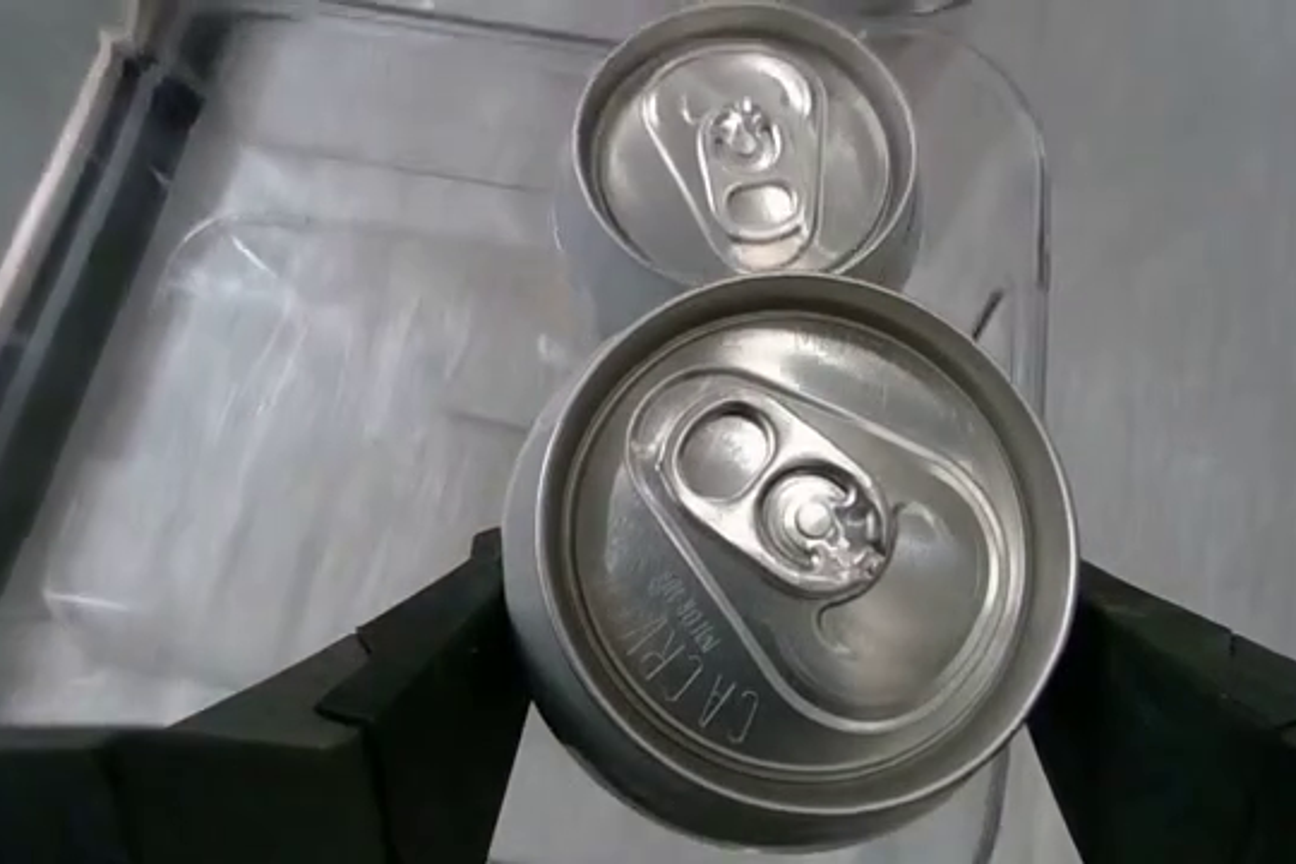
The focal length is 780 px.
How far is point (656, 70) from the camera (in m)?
0.120
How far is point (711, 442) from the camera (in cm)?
8.6
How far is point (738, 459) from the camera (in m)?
0.085
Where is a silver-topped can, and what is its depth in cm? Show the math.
Position in the image: (790, 536)
Opposite edges: (586, 762), (988, 360)
Apparent size = sqrt((988 - 586)^2 + (762 - 360)^2) = 569 px
Actual size: about 6.2 cm
Depth = focal length * actual size / apparent size = 780 * 6.2 / 569 = 8.5 cm
